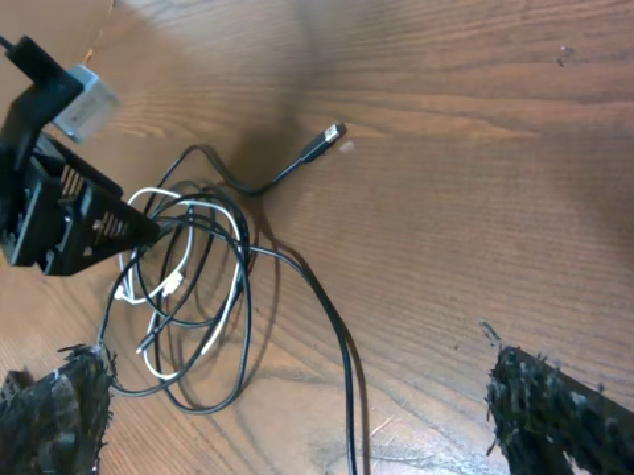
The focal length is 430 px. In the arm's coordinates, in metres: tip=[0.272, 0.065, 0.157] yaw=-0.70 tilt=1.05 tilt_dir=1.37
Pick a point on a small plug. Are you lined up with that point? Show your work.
Small plug: pixel (326, 139)
Going straight down, the gripper lands at: (510, 416)
Error right in the picture ≈ -0.097 m
Error up in the picture ≈ 0.211 m
Picture right, in the arm's axes = (cos(yaw), sin(yaw)) = (cos(-0.70), sin(-0.70)) = (0.765, -0.644)
Picture up, in the arm's axes = (-sin(yaw), cos(yaw)) = (0.644, 0.765)
Move = error right * picture right + error up * picture up = -0.097 * (0.765, -0.644) + 0.211 * (0.644, 0.765) = (0.062, 0.224) m
Goal = tip + move = (0.272, 0.065) + (0.062, 0.224) = (0.334, 0.289) m
Length of the move = sqrt(0.062^2 + 0.224^2) = 0.232 m
Lined up (within 0.02 m)? 0.232 >= 0.02, so no
